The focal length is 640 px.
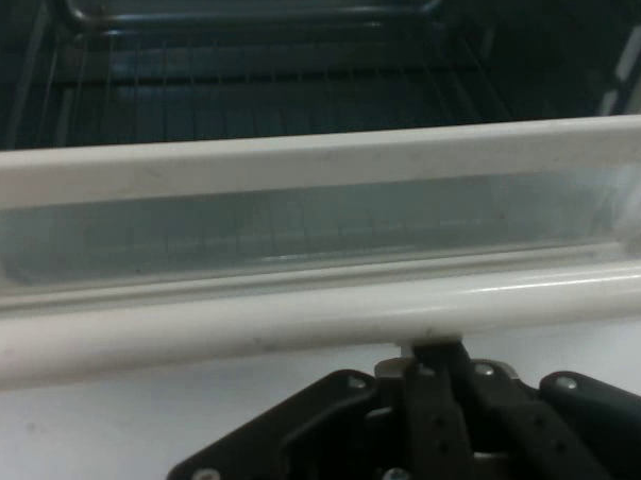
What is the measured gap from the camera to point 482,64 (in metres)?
0.60

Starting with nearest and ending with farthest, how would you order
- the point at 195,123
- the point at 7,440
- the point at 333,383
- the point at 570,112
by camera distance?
the point at 333,383
the point at 7,440
the point at 570,112
the point at 195,123

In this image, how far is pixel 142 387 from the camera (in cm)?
39.8

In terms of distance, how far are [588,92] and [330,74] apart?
10.71 inches

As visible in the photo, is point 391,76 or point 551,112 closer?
point 551,112

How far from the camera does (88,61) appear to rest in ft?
2.03

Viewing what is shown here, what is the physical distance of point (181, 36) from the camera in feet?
2.15

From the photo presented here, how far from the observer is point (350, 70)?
0.64 meters

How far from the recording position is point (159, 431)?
375 millimetres

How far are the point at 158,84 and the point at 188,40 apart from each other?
0.246 ft

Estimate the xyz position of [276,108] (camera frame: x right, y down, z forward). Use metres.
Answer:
(-0.040, -0.121, 0.590)

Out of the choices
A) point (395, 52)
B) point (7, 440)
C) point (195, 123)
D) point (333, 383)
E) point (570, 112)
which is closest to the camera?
point (333, 383)

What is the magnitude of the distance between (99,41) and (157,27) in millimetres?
60

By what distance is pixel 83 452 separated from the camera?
1.194 ft

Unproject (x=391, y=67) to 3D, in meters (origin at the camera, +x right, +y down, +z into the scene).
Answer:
(0.071, -0.173, 0.642)

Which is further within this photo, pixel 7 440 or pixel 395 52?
pixel 395 52

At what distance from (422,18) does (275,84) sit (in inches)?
7.64

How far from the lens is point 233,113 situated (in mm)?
582

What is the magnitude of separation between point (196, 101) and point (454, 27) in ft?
0.92

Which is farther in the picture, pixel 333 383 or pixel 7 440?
pixel 7 440

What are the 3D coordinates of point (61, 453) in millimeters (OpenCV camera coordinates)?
(-144, 119, 363)

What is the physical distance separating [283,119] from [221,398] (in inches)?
11.01

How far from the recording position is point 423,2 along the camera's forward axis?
69.1cm
